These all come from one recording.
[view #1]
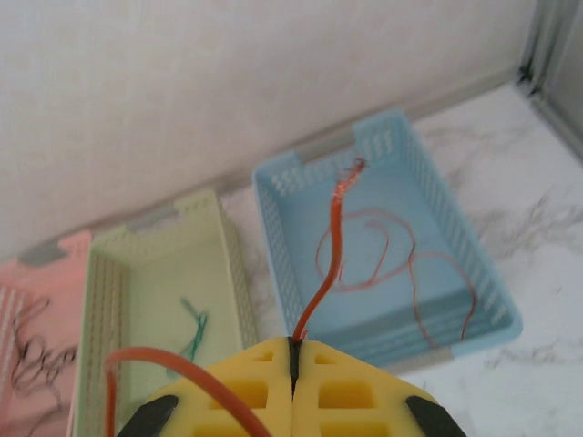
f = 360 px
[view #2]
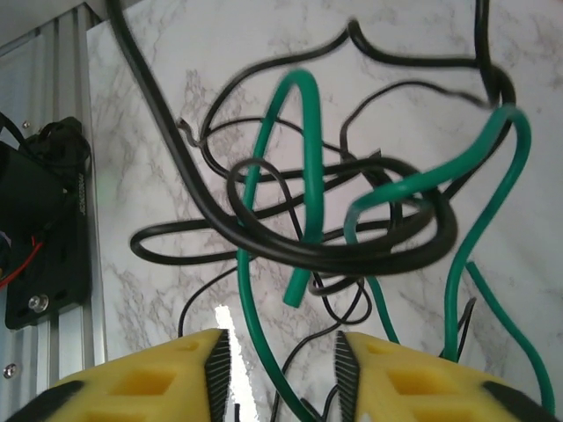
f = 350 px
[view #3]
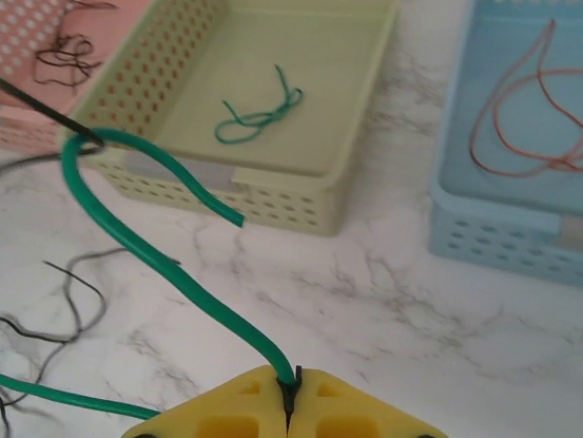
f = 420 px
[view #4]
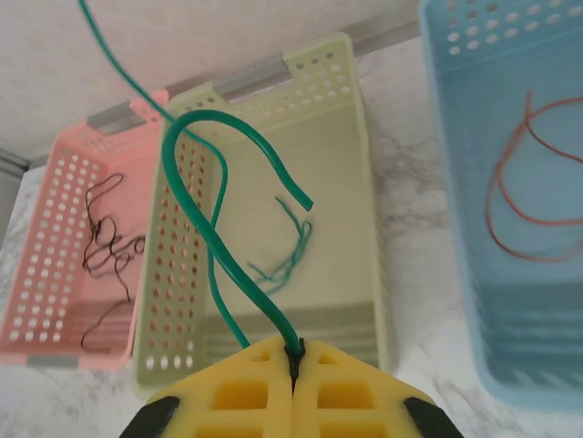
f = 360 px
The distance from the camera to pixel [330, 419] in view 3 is 0.07m.
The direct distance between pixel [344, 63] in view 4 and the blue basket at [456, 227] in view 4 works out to 0.19m.
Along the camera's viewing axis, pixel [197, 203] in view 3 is 0.32m out.
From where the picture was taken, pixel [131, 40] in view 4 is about 0.42m away.
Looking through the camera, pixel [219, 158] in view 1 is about 0.57m away.
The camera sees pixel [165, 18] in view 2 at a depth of 0.39m.
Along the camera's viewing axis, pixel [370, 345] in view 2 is 0.08m out.
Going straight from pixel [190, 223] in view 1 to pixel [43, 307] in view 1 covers 0.31m.
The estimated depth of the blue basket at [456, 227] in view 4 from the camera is 0.22m.
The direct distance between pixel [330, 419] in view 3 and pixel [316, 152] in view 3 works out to 0.30m.
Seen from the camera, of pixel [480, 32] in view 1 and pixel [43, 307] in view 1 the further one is pixel [43, 307] in view 1.
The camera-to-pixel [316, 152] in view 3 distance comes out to 0.35m.
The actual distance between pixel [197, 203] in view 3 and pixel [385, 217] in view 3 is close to 0.14m.
